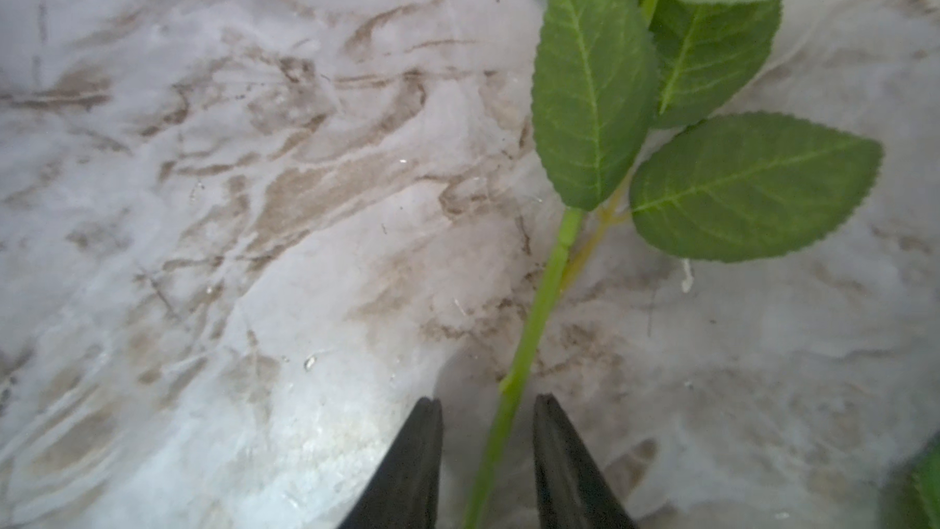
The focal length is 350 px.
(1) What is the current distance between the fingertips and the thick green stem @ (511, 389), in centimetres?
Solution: 0.8 centimetres
